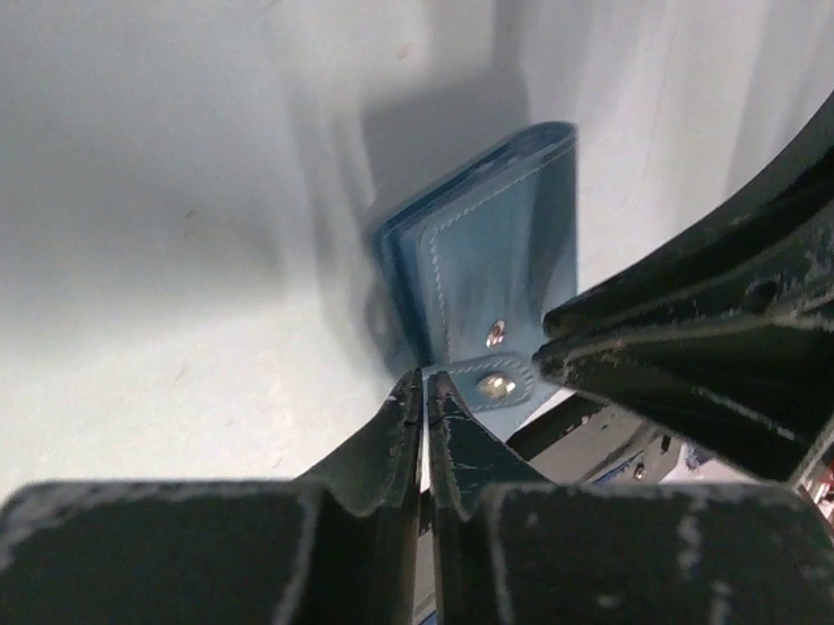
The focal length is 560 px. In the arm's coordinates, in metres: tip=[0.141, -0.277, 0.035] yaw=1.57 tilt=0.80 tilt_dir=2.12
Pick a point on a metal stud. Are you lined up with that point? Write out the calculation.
Metal stud: at (497, 384)
Spot straight below the gripper: (358, 342)
Gap right in the image ≈ 0.029 m
Gap up in the image ≈ -0.013 m
Image right, in the arm's axes = (cos(yaw), sin(yaw)) = (cos(1.57), sin(1.57)) = (0.001, 1.000)
Image up, in the arm's axes = (-sin(yaw), cos(yaw)) = (-1.000, 0.001)
Move = gap right * image right + gap up * image up = 0.029 * (0.001, 1.000) + (-0.013) * (-1.000, 0.001) = (0.013, 0.029) m
Goal = tip + move = (0.141, -0.277) + (0.013, 0.029) = (0.154, -0.248) m
Length of the move = sqrt(0.013^2 + 0.029^2) = 0.032 m
Lined up (within 0.02 m)? 0.032 >= 0.02, so no
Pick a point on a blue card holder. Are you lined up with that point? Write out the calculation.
Blue card holder: at (477, 241)
Spot straight below the gripper: (358, 342)
Gap right in the image ≈ 0.029 m
Gap up in the image ≈ 0.030 m
Image right, in the arm's axes = (cos(yaw), sin(yaw)) = (cos(1.57), sin(1.57)) = (0.001, 1.000)
Image up, in the arm's axes = (-sin(yaw), cos(yaw)) = (-1.000, 0.001)
Move = gap right * image right + gap up * image up = 0.029 * (0.001, 1.000) + 0.030 * (-1.000, 0.001) = (-0.030, 0.029) m
Goal = tip + move = (0.141, -0.277) + (-0.030, 0.029) = (0.111, -0.248) m
Length of the move = sqrt((-0.030)^2 + 0.029^2) = 0.042 m
Lined up (within 0.02 m)? 0.042 >= 0.02, so no
